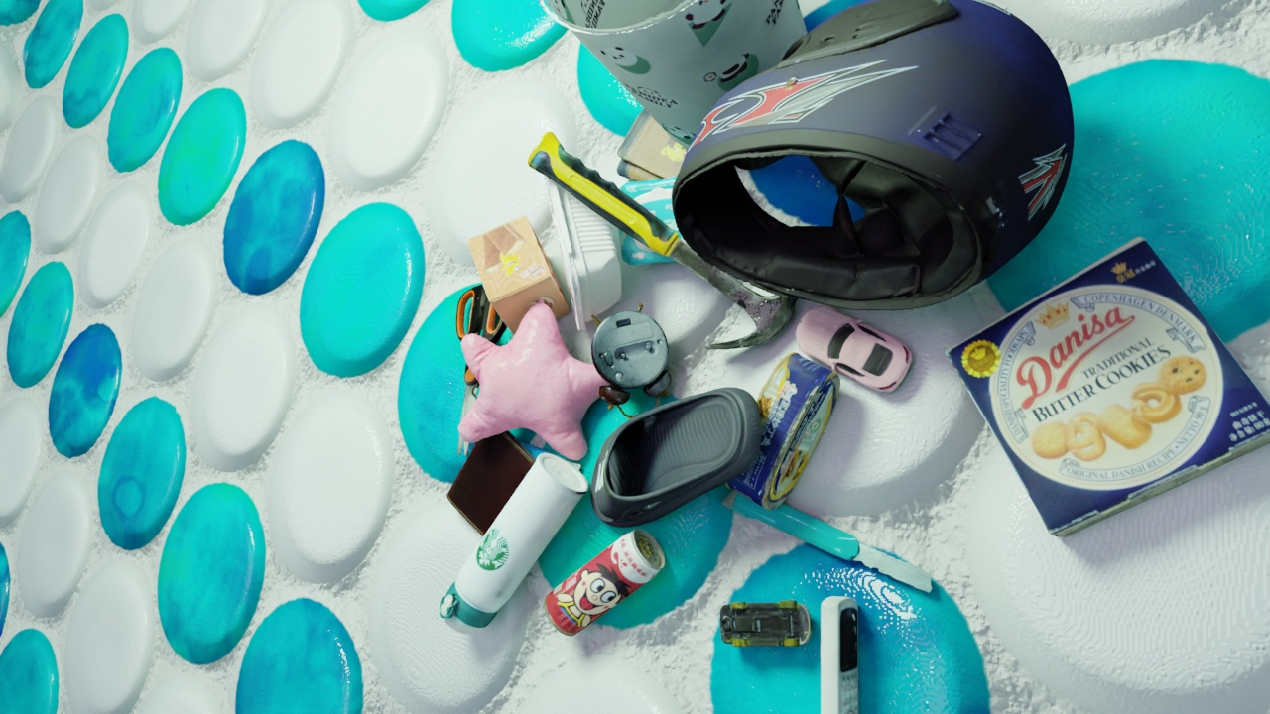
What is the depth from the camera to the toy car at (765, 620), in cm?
86.2
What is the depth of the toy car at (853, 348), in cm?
87.3
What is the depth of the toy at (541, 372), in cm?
103.9
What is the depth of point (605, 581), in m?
0.934
